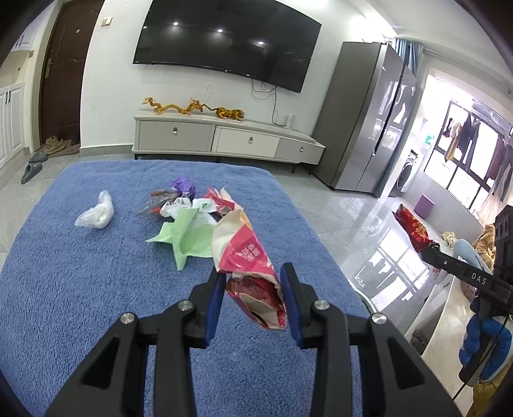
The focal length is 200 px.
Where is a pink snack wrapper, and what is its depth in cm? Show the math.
Pixel: (239, 254)
Endpoints: (226, 284), (271, 263)
Size in the image = √((271 - 226)² + (284 - 263)²) = 50 px
Actual size ≈ 2.8 cm
Depth = focal length · actual size / size in the image = 200 · 2.8 / 50 = 11.2 cm
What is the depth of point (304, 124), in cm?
202.2
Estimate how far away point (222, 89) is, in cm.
146.3
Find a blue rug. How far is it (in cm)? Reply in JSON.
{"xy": [139, 280], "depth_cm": 20.6}
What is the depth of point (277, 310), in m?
0.101
